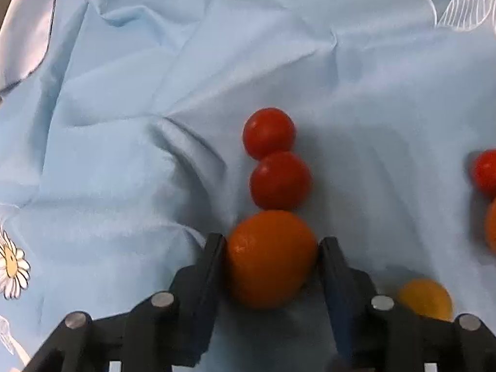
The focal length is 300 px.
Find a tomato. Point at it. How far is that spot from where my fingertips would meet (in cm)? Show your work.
Where the fingertips would meet: pixel (276, 248), depth ≈ 13.1 cm
Tomato: pixel (269, 131), depth ≈ 14.8 cm
Ahead = object depth − fingertip depth = 14.8 − 13.1 = 1.7 cm
Right of the fingertips ≈ -0.4 cm
Down from the fingertips ≈ -5.5 cm
Straight-line distance = √(ahead² + right² + down²) = √(1.7² + (-0.4)² + (-5.5)²) = 5.8 cm
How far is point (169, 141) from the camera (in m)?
0.143
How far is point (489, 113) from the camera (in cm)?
15.1
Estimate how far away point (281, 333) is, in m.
0.116
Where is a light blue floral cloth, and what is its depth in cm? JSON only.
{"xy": [412, 43], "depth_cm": 16.8}
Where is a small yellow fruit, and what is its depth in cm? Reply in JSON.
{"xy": [425, 297], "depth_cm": 9.8}
